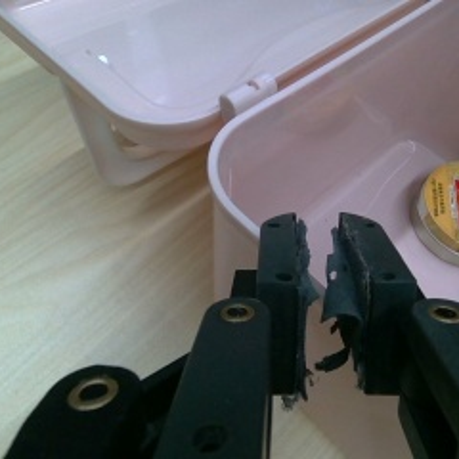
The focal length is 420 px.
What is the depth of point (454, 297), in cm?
25.9
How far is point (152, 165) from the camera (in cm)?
24.8
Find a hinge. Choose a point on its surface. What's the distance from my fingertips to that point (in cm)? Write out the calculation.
Where the fingertips would meet: at (318, 257), depth: about 11.4 cm
Hinge: at (247, 92), depth: about 13.9 cm
Ahead = object depth - fingertip depth = 13.9 - 11.4 = 2.5 cm
Right of the fingertips: about -2.1 cm
Down from the fingertips: about -5.3 cm
Total distance = sqrt(ahead^2 + right^2 + down^2) = sqrt(2.5^2 + (-2.1)^2 + (-5.3)^2) = 6.2 cm
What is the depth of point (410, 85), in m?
0.237
